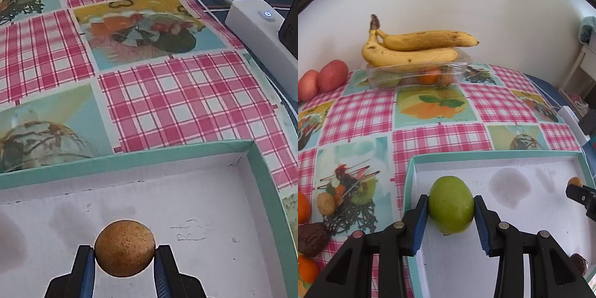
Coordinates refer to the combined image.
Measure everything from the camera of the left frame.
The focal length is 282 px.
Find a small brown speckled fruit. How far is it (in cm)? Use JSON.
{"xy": [125, 248], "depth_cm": 11.3}
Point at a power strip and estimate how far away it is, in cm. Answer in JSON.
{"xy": [278, 50], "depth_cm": 19.3}
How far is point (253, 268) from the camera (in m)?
0.149
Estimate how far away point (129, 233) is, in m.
0.116
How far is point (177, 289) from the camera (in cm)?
8.6
